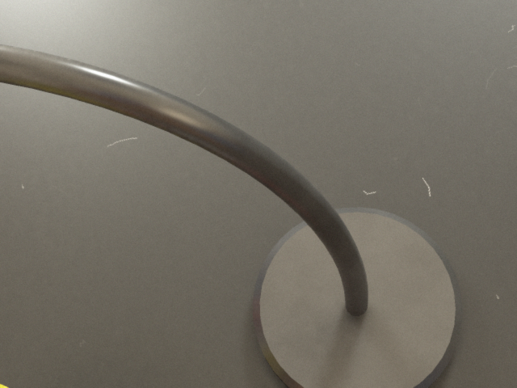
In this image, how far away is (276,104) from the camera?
0.713 metres

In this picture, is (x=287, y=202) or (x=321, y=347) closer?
(x=287, y=202)

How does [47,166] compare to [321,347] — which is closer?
[321,347]

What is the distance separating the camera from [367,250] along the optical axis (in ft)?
2.158

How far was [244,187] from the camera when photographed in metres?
0.696

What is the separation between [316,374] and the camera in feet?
2.085

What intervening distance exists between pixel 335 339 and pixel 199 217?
0.414 ft

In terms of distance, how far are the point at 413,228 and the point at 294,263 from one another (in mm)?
80

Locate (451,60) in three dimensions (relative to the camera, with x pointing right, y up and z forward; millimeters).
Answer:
(135, 93, 715)

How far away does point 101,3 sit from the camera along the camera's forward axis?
2.453ft

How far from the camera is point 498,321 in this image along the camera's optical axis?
0.656 meters

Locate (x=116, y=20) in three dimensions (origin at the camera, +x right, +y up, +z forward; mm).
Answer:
(-103, 126, 743)

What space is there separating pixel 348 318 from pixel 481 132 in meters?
0.161

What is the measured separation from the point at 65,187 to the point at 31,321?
94 millimetres

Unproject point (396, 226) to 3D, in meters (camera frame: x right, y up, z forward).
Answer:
(0.089, -0.021, 0.661)

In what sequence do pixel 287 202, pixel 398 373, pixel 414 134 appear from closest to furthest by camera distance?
pixel 287 202 → pixel 398 373 → pixel 414 134

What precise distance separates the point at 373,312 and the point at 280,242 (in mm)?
76

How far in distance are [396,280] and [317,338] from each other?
0.204ft

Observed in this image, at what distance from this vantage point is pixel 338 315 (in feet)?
2.119

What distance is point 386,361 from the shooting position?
2.083 ft

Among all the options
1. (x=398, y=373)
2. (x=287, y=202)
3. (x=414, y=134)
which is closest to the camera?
(x=287, y=202)

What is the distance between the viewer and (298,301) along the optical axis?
651 millimetres

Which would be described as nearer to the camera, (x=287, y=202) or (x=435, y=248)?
(x=287, y=202)
